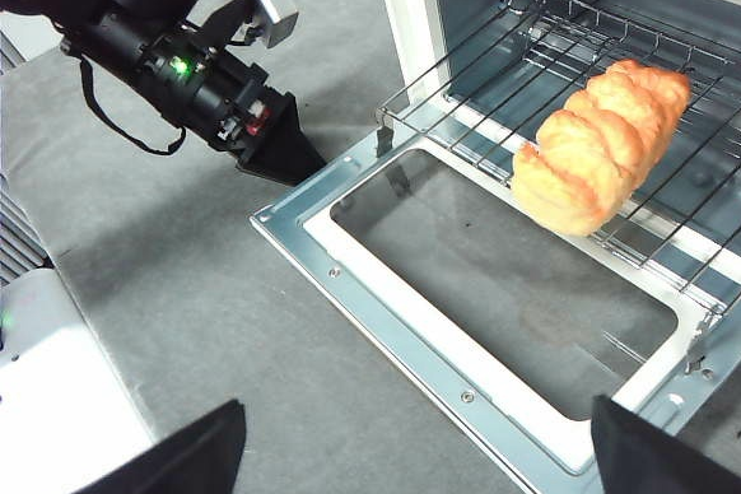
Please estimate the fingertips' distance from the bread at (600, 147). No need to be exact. 202 millimeters.
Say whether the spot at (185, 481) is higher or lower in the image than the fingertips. Lower.
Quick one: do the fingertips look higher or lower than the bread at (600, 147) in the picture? Lower.
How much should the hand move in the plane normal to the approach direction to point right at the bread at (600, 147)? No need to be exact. Right 88 millimeters / up 30 millimeters.
